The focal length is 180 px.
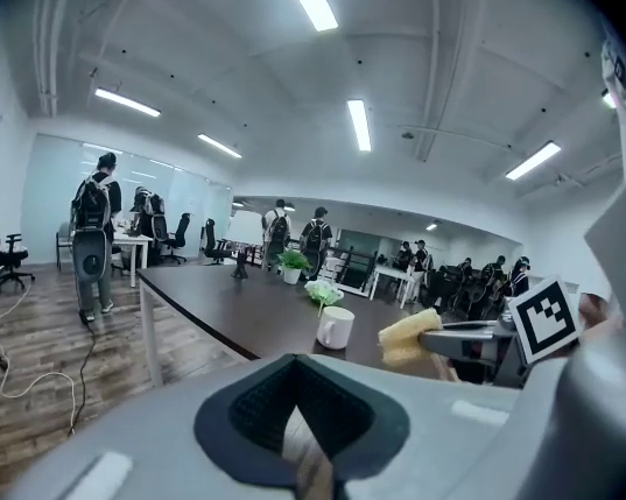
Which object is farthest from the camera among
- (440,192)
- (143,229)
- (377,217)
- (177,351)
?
(377,217)

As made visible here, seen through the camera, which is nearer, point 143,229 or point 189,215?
point 143,229

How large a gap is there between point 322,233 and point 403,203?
6.784 feet

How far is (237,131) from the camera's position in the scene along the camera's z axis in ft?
12.993

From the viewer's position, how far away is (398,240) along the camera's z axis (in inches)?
189.17

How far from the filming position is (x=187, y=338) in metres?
1.203

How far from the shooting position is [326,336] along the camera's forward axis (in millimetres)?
409

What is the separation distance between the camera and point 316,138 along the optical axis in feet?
12.991

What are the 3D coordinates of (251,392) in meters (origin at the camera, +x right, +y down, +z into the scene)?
(-0.024, 0.057, 0.054)

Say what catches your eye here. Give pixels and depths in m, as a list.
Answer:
- cup [336, 326]: 0.408 m

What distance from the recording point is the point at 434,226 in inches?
175.15

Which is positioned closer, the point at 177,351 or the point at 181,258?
the point at 177,351

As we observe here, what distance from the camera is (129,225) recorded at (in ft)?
5.059

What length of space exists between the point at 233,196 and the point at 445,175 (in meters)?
5.628

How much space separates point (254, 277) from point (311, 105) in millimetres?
3594

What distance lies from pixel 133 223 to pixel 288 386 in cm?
273.2

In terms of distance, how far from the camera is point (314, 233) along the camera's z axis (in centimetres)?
296.1

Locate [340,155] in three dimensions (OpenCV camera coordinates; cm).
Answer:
(68.6, -223.4, 396.7)
